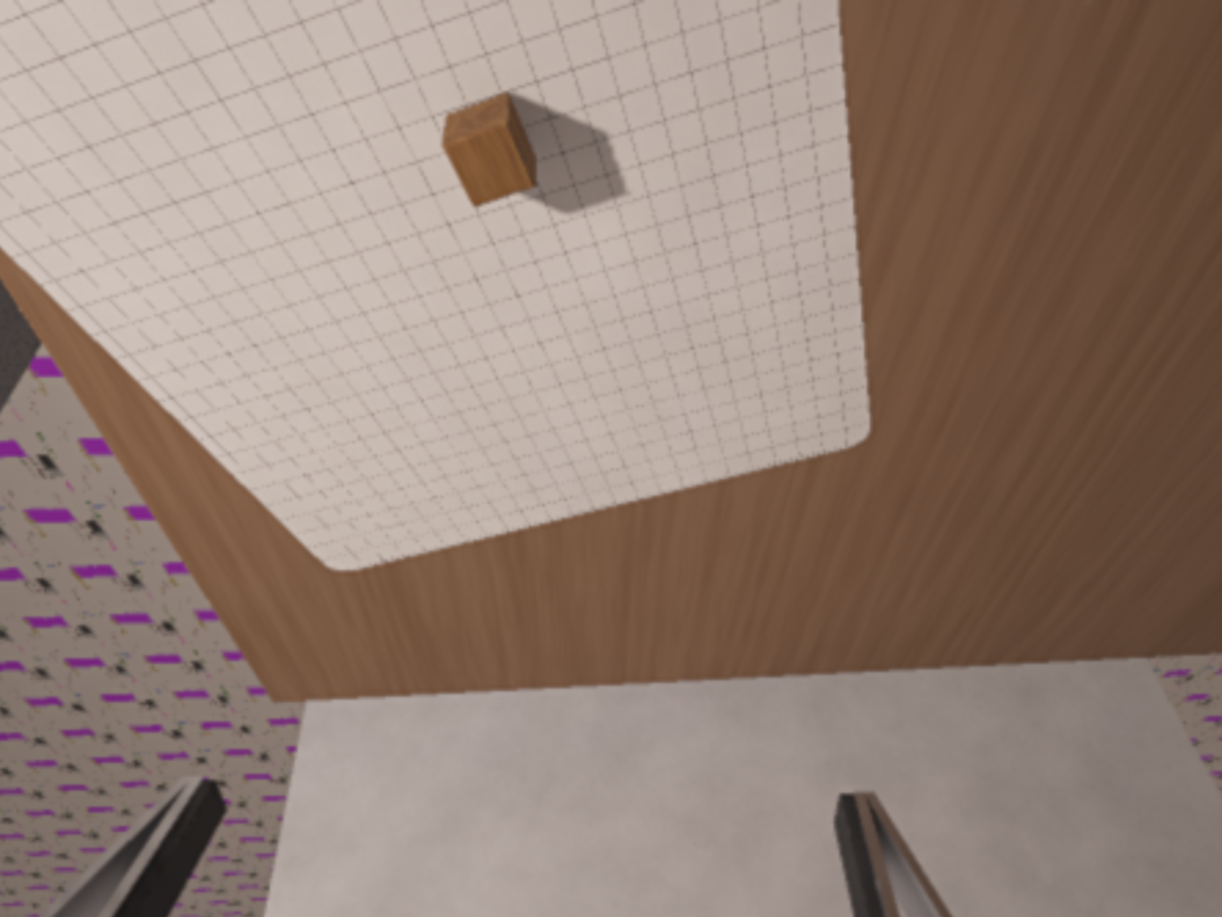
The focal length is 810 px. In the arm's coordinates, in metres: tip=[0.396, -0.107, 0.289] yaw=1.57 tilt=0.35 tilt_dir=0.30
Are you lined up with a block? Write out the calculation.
Block: at (491, 150)
Spot straight below the gripper: (532, 91)
Offset right in the image ≈ -0.014 m
Offset up in the image ≈ -0.008 m
Image right, in the arm's axes = (cos(yaw), sin(yaw)) = (cos(1.57), sin(1.57)) = (0.001, 1.000)
Image up, in the arm's axes = (-sin(yaw), cos(yaw)) = (-1.000, 0.001)
Move = offset right × image right + offset up × image up = -0.014 × (0.001, 1.000) + (-0.008) × (-1.000, 0.001) = (0.008, -0.014) m
Goal = tip + move = (0.396, -0.107) + (0.008, -0.014) = (0.404, -0.121) m
Distance to move = √(0.008² + (-0.014)²) = 0.016 m
Lined up (within 0.02 m)? 0.016 < 0.02, so yes
